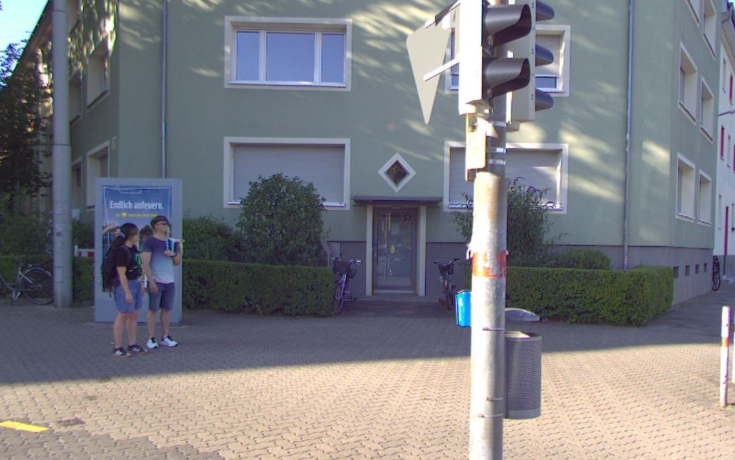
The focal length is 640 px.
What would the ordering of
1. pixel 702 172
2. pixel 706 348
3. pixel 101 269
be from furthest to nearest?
pixel 702 172, pixel 706 348, pixel 101 269

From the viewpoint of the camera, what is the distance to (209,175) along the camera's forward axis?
1626 cm

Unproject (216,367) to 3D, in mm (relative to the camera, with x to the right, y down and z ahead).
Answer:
(-1761, 1540, 7486)

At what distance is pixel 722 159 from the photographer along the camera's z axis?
2718 cm

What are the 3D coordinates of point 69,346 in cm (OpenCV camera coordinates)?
(-398, 149, 864)

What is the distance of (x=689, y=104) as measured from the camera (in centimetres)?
1975

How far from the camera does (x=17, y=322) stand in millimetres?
10471

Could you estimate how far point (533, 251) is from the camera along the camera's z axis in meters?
13.8

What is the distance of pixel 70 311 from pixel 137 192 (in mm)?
2969

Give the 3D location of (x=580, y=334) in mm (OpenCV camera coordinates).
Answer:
(3691, 1749, 10968)

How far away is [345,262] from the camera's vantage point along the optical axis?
13331mm

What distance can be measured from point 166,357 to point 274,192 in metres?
6.25

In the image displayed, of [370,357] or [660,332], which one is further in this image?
[660,332]

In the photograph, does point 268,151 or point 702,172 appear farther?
point 702,172

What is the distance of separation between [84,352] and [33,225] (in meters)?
7.02

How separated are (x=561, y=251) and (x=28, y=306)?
35.3 feet

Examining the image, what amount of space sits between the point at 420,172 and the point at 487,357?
8225mm

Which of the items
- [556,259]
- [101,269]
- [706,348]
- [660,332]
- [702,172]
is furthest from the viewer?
[702,172]

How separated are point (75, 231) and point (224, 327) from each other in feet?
16.4

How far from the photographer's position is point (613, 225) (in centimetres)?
1623

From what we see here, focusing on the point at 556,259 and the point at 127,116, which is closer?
the point at 556,259

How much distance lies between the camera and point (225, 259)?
1360 cm

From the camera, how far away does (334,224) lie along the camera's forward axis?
53.3ft
